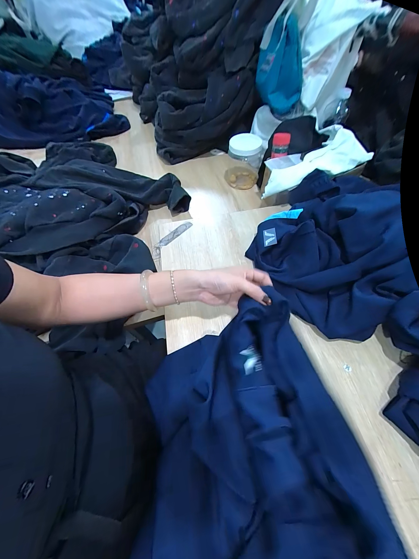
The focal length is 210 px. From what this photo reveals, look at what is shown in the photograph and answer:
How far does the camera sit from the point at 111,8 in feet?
3.902

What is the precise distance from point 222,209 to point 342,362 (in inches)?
17.58

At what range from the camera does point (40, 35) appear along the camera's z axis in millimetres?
1138

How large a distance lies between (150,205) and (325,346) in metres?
0.579

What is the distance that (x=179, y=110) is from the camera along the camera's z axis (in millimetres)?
666

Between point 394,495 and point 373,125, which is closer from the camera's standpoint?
point 394,495

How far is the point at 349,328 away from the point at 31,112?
1.242 meters

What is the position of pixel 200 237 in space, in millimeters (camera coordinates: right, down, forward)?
(-22, -104, 524)

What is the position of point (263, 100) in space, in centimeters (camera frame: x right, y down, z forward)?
(16.2, -53.4, 63.6)

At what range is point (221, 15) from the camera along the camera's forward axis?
62.8 cm

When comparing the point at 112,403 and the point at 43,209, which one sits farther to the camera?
the point at 43,209

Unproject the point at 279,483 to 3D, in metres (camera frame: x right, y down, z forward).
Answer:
(0.075, 0.219, 0.229)

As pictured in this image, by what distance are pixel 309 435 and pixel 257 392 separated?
7.6 cm

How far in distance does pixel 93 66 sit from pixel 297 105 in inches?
48.84

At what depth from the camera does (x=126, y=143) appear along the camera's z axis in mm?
852

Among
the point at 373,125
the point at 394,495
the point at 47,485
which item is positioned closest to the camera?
the point at 47,485

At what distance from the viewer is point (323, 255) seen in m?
0.427

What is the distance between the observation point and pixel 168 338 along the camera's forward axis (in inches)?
15.82

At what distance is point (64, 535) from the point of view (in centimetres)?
21.9

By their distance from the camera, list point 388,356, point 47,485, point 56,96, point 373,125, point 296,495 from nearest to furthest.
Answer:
point 47,485 < point 296,495 < point 388,356 < point 373,125 < point 56,96

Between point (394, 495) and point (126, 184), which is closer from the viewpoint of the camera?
point (394, 495)

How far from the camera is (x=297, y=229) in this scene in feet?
1.410

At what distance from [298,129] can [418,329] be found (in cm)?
52.6
